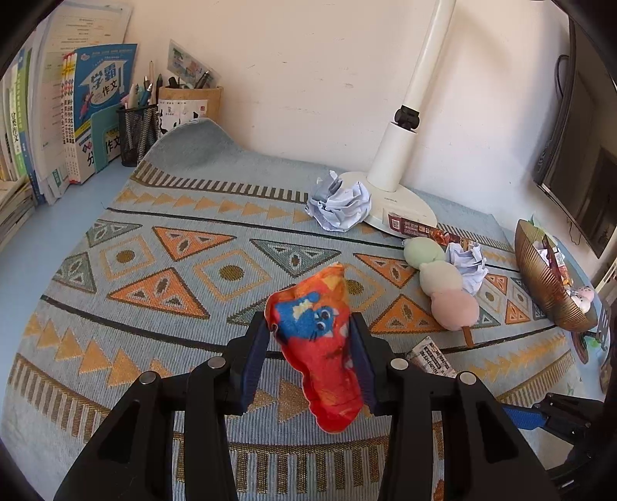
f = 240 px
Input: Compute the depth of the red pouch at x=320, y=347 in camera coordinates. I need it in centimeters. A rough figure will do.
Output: 11 centimeters
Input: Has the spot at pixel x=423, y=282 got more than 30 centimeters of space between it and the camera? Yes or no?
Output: no
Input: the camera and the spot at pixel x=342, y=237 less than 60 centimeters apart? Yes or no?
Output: yes
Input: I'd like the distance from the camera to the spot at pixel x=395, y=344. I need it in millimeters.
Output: 164 millimeters
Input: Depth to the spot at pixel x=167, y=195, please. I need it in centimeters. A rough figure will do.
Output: 24 centimeters
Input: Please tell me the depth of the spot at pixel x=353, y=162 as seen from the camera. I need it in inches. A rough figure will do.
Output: 15 inches
